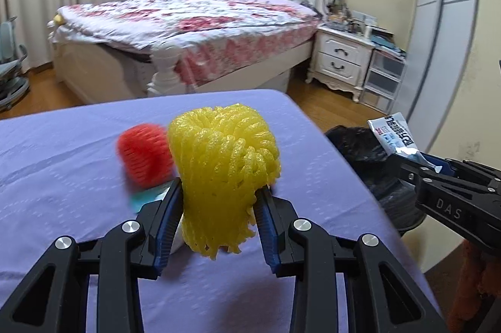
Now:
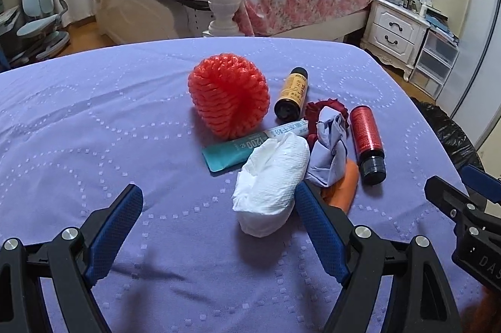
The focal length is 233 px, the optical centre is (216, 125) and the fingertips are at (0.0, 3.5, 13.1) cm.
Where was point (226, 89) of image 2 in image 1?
[140, 152]
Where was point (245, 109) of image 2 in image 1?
[156, 166]
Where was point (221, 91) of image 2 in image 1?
[136, 154]
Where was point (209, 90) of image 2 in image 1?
[128, 154]
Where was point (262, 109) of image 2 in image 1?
[168, 165]
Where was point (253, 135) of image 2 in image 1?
[165, 184]
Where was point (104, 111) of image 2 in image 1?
[61, 168]
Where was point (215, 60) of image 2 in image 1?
[130, 133]
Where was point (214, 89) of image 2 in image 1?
[131, 153]
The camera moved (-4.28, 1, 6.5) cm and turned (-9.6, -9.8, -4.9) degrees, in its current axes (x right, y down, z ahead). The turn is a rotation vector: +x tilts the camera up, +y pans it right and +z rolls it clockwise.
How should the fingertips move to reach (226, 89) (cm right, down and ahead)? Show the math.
In image 1: (140, 152)
Lens distortion: too large to triangulate
Depth by eye: about 16.4 cm
Right of the camera = (x - centre x) * depth / focal length = (226 - 216) * 16.4 / 233 = 0.7 cm
Down from the camera = (y - centre y) * depth / focal length = (89 - 125) * 16.4 / 233 = -2.5 cm
From the fingertips = (right, down, depth) - fingertips = (0.7, -2.5, 16.4) - (0.0, 3.5, 13.1) = (0.7, -6.0, 3.3) cm
Is that point where the fingertips would close? no
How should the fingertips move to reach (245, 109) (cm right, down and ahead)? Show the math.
In image 1: (156, 166)
Lens distortion: small
Corrected for the turn = (156, 166) rotated by (9.6, 9.8, 4.9) degrees = (196, 123)
Disparity in x = 196 - 245 = -49 px
Pixels from centre = 196 - 216 = -20 px
Depth = (focal length * move right - pixels from centre * move ahead) / disparity = (233 * (-4.28) - (-20) * 6.5) / (-49) = (-997.24 - (-130)) / (-49) = -867.24 / (-49) = 17.7 cm
Right of the camera = (x - centre x) * depth / focal length = (245 - 216) * 17.7 / 233 = 2.2 cm
Down from the camera = (y - centre y) * depth / focal length = (109 - 125) * 17.7 / 233 = -1.2 cm
From the fingertips = (right, down, depth) - fingertips = (2.2, -1.2, 17.7) - (0.0, 3.5, 13.1) = (2.2, -4.7, 4.6) cm
Is that point where the fingertips would close? no
